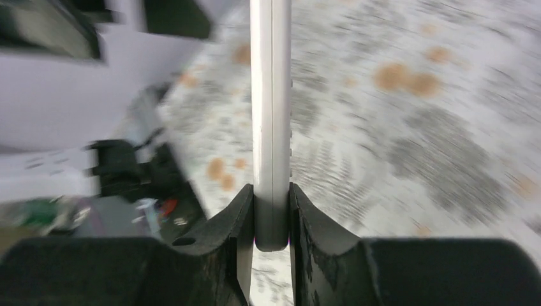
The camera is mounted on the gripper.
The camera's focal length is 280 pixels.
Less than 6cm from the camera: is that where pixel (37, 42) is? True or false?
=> false
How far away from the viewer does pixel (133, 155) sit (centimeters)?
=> It's about 44.3cm away.
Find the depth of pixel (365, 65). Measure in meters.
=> About 0.362m from the camera.
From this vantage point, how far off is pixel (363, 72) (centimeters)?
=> 36.2cm.
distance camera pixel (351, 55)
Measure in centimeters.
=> Depth: 37.8cm.
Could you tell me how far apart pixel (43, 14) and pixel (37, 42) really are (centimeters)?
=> Best guess: 1.6cm.
